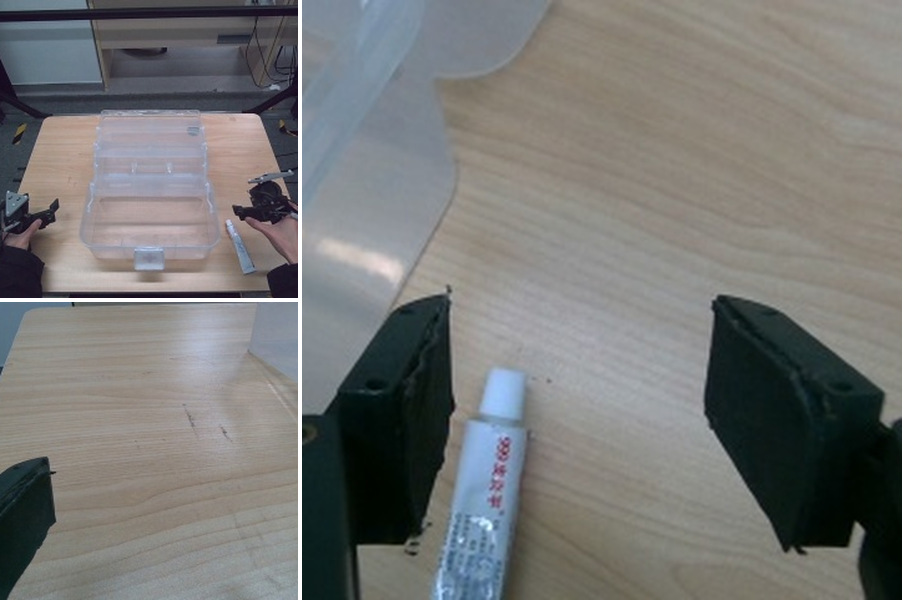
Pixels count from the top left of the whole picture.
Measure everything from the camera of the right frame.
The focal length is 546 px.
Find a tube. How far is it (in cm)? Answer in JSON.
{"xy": [485, 501], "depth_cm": 17.1}
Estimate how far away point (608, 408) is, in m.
0.194
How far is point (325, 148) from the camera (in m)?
0.122
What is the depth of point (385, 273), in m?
0.210
